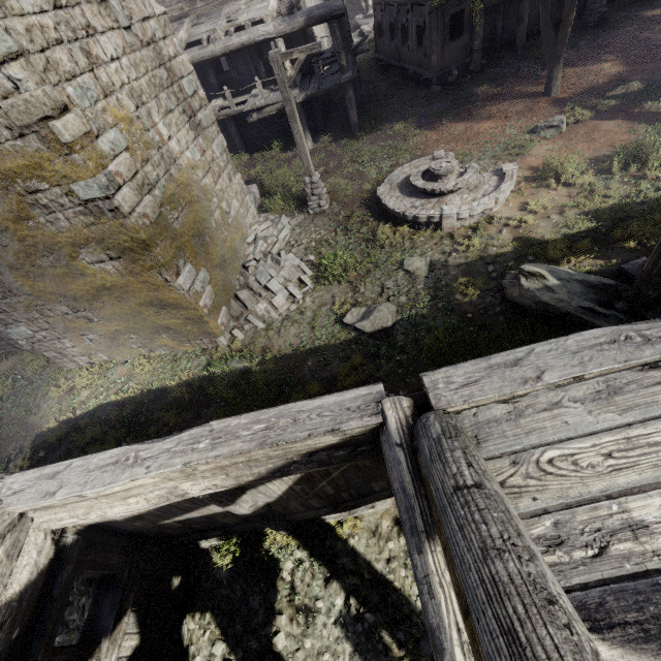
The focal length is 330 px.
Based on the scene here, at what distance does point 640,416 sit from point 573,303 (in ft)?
15.8

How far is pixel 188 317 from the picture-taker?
28.5ft

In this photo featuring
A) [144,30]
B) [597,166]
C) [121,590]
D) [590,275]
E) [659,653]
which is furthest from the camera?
[597,166]

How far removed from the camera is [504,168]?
396 inches

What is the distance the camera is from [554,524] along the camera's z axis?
86.1 inches

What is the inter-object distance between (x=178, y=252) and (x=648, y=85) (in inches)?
648

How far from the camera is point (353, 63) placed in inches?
617

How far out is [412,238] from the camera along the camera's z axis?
9.91m

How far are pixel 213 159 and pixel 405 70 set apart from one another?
15712 mm

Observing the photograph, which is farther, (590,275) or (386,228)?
(386,228)

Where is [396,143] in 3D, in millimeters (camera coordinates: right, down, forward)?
(2834, -8100, 14281)

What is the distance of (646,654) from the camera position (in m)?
1.75

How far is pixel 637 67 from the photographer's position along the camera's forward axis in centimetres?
1248

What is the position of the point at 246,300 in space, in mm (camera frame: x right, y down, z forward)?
(-2509, -908, 9852)

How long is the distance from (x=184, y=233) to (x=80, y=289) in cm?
287

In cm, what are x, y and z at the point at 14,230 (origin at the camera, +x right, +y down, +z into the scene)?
(-659, -208, 690)

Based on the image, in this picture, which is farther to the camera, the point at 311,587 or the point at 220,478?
the point at 311,587

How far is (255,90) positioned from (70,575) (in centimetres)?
1913

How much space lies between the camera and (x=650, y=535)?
2.03 m

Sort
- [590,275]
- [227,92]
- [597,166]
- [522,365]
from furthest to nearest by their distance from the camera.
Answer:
[227,92] > [597,166] > [590,275] > [522,365]

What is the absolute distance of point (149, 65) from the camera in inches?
305

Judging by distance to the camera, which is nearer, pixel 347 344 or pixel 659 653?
pixel 659 653

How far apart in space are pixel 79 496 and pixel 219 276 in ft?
23.5
